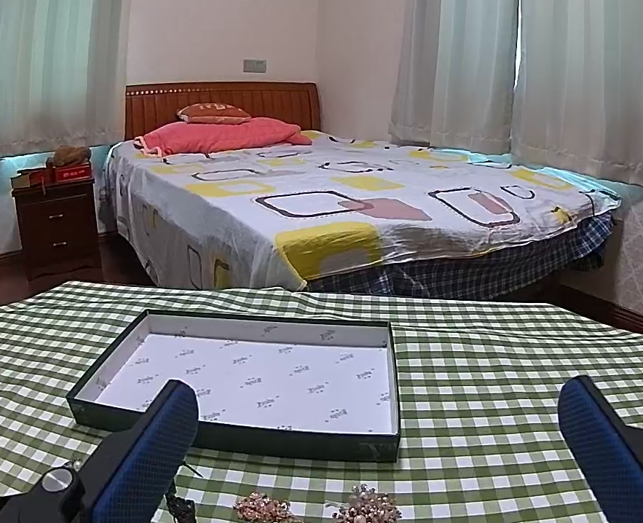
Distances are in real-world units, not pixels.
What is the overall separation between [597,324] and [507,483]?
429 millimetres

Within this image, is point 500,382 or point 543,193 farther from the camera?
point 543,193

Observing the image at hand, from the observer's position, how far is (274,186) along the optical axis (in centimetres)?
118.2

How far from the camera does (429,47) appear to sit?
205.6 cm

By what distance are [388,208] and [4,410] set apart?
0.86 m

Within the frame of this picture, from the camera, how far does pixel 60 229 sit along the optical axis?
2.02 m

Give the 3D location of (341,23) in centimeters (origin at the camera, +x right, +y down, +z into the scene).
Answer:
(10.2, -160.6, 271.9)

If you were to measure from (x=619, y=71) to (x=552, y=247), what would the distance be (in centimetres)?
77.2

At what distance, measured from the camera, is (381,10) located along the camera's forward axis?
2.39 meters

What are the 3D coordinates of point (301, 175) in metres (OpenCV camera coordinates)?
(-0.067, -0.271, 1.393)

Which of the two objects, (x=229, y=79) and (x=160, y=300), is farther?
(x=229, y=79)

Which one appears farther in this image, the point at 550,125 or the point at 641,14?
the point at 550,125

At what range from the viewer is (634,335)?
55.9 cm

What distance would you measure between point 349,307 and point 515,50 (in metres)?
1.65

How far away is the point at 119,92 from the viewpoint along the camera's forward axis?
222.0 centimetres

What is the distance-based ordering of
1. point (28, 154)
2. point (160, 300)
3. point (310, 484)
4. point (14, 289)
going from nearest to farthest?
point (310, 484) < point (160, 300) < point (14, 289) < point (28, 154)

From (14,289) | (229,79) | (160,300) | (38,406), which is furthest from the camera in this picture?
(229,79)

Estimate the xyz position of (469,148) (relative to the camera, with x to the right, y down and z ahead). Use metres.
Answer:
(0.680, -0.527, 1.954)

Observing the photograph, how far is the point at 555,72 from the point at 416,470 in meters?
1.74

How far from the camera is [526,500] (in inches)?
11.95

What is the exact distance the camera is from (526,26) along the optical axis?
62.41 inches

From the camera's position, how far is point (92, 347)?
1.762 ft

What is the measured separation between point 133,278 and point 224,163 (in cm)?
77.7
